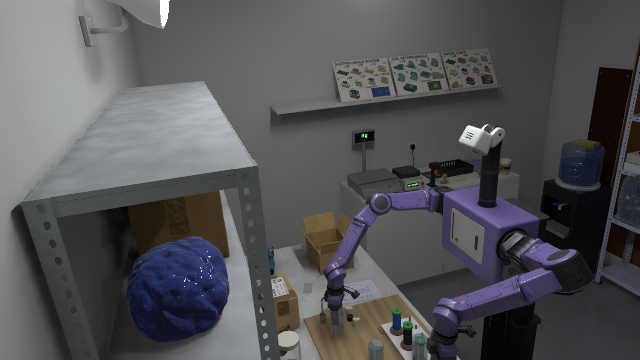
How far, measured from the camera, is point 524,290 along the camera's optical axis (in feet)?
3.50

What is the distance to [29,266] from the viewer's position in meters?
0.57

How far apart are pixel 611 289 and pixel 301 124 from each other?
261.9cm

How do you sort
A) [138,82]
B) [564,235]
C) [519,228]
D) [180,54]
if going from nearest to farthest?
[519,228] → [138,82] → [180,54] → [564,235]

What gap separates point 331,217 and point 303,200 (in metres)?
0.86

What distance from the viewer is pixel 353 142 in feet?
10.35

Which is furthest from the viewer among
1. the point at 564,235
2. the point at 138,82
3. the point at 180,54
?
the point at 564,235

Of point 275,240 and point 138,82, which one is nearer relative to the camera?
point 138,82

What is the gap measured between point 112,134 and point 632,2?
354.4cm

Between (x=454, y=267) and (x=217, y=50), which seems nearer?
(x=217, y=50)

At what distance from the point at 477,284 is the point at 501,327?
1627mm

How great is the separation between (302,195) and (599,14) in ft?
8.68

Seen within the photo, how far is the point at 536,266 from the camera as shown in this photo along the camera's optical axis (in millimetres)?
1208

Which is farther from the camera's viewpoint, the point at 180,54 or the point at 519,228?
the point at 180,54

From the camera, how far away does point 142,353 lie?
2.666 feet

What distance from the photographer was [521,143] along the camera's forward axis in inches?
150.04

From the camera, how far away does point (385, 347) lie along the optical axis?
1691 mm

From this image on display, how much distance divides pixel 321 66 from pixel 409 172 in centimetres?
100.3

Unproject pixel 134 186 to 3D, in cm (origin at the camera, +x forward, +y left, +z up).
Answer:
(58.4, 25.6, -0.9)

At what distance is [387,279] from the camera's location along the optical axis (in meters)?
2.15

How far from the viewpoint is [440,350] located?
3.982ft

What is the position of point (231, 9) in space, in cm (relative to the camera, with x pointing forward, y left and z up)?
(270.9, 56.8, 109.4)

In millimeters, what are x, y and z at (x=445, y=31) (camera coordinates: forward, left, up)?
(3228, -959, 1135)
